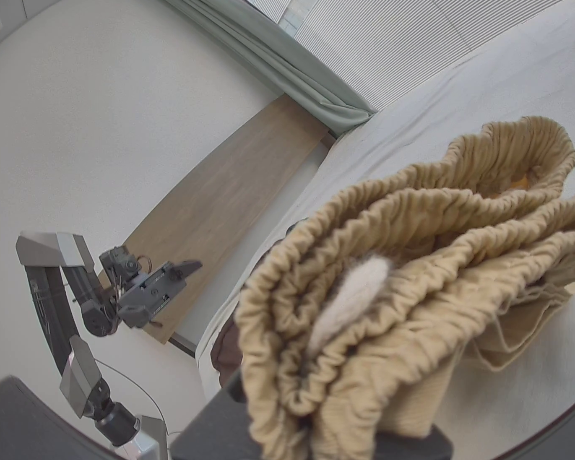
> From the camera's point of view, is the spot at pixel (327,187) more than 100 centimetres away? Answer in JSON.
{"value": false}
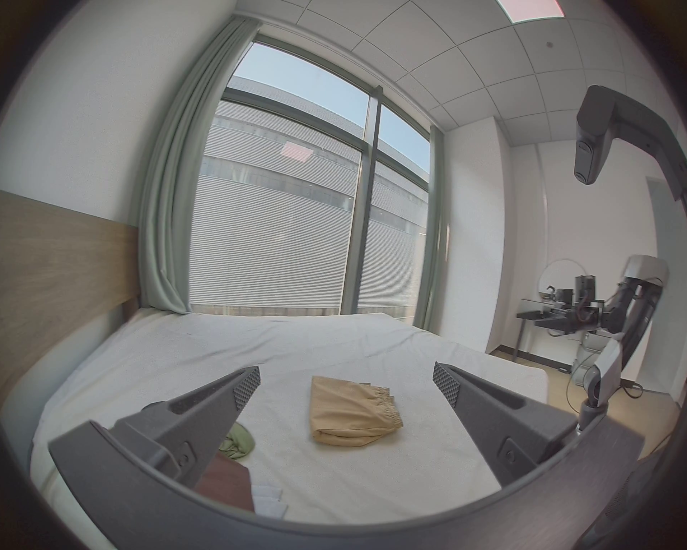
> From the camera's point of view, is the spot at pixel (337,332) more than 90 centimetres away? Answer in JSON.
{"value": true}
